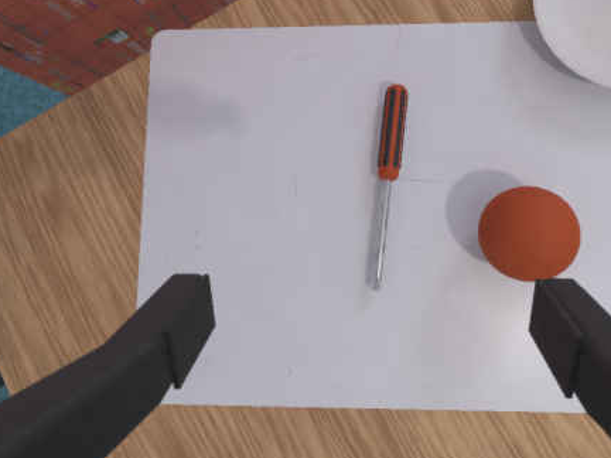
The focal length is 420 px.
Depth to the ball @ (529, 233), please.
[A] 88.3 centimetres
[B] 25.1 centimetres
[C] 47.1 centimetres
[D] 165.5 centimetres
[B]
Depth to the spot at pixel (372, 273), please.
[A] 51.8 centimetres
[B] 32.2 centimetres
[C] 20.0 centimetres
[B]
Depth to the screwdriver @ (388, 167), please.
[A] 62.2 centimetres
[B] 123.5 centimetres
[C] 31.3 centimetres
[C]
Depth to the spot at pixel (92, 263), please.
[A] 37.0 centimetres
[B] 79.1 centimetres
[A]
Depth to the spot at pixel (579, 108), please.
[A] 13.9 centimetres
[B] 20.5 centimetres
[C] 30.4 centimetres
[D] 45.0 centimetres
[C]
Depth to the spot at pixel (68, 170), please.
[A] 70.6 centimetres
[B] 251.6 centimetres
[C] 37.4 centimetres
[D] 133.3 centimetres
[C]
